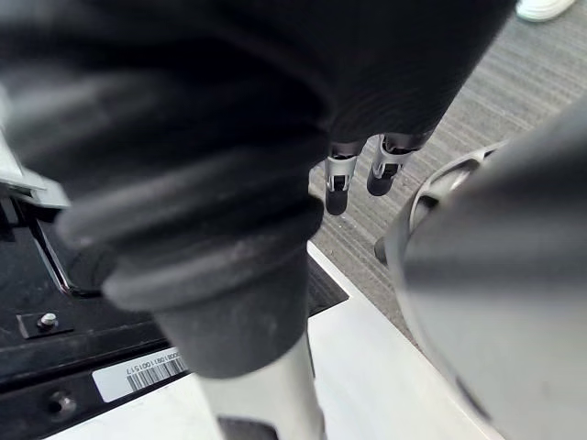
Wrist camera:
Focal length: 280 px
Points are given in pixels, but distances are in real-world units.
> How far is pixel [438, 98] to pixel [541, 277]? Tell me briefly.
Best guess: 0.094 metres.
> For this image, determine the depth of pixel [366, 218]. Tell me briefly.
Roughly 0.660 metres.
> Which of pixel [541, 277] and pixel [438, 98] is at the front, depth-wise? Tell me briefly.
Going with pixel [438, 98].
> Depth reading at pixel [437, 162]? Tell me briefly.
I'd say 0.594 metres.
